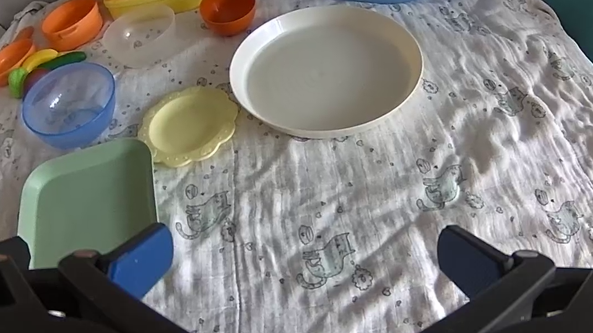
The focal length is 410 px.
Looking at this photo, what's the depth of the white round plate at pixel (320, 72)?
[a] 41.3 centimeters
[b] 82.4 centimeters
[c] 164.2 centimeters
a
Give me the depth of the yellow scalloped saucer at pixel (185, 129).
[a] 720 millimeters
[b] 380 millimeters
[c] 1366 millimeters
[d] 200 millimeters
b
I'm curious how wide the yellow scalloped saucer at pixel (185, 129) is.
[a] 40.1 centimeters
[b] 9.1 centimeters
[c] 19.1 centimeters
b
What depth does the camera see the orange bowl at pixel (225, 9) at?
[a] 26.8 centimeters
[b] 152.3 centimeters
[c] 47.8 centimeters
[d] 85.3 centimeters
c
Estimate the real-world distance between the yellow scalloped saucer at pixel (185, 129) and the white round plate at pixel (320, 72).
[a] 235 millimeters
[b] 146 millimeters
b
